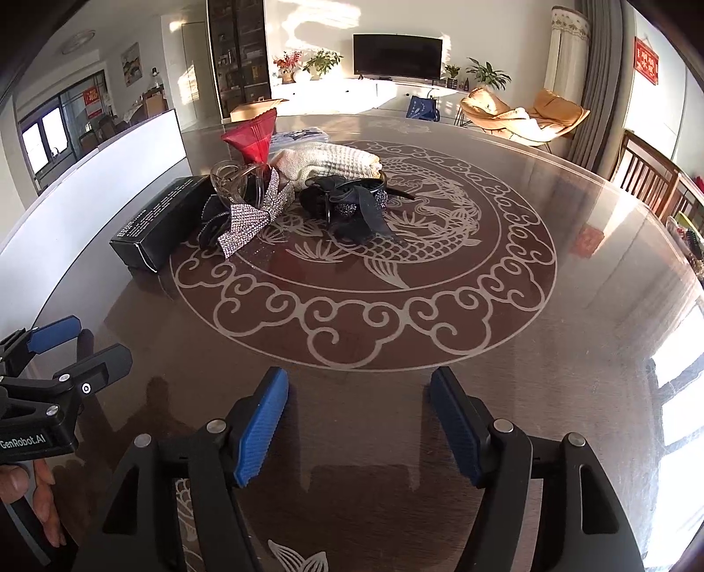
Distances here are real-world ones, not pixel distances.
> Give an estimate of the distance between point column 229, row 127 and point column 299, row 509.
68.7 cm
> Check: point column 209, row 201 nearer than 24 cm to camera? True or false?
true
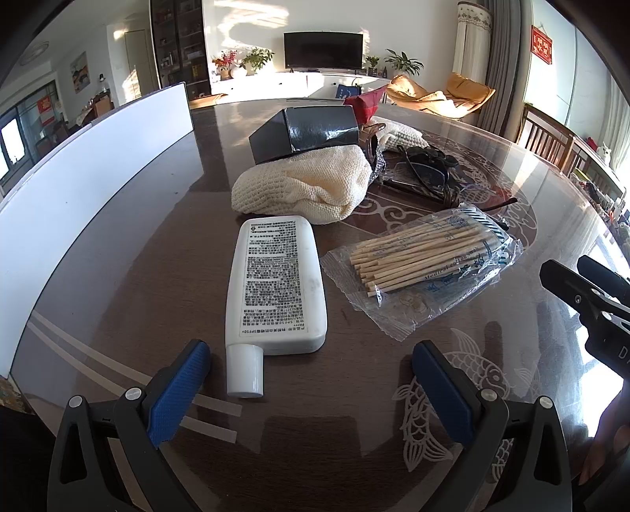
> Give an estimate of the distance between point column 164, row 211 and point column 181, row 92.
28.5 cm
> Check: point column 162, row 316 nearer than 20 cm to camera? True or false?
true
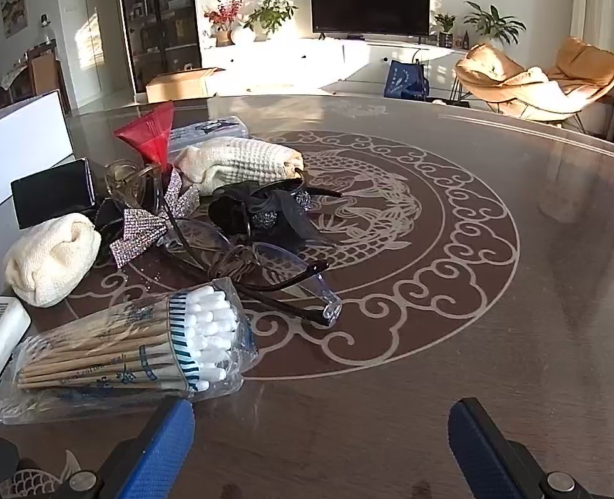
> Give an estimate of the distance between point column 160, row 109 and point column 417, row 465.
25.3 cm
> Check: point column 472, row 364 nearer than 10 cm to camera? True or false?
false
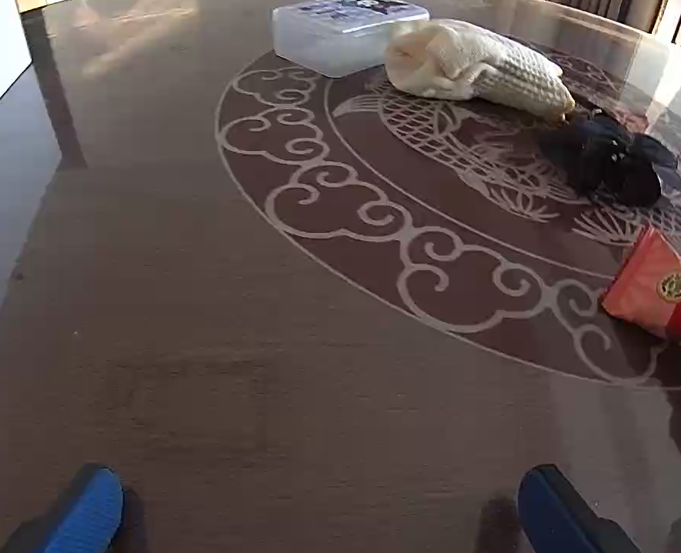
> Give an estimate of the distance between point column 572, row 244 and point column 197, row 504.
16.7 cm
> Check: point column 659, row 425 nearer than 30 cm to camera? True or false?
true
